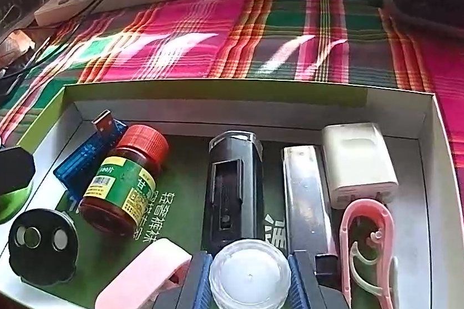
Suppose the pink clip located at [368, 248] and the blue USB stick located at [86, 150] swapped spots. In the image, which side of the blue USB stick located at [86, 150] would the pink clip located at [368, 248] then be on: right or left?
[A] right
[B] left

B

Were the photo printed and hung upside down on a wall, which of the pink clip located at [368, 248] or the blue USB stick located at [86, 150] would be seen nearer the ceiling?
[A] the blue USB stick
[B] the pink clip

B

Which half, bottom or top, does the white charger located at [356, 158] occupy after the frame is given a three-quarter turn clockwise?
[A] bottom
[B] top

B

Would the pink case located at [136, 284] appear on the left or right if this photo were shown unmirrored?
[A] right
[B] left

B

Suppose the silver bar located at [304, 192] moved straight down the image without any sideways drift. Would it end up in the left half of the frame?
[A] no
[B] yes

A

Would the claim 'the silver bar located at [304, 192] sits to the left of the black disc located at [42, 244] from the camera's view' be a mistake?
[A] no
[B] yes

B

